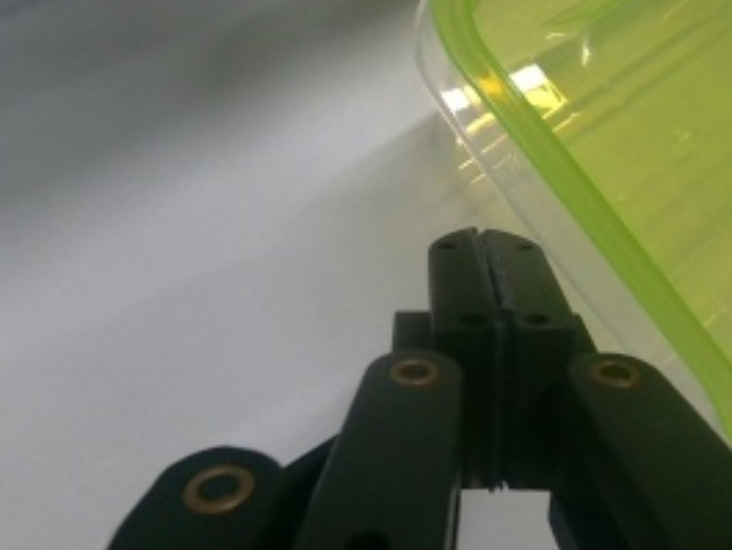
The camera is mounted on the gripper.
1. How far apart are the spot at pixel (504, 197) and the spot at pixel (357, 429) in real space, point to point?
8.7 cm
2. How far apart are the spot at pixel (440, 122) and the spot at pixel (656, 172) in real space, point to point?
6.2 cm
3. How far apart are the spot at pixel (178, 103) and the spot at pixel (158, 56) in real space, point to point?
1.2 cm
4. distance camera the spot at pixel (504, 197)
13.9 cm
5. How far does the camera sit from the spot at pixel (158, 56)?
14.1 cm
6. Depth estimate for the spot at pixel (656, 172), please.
15.6 cm
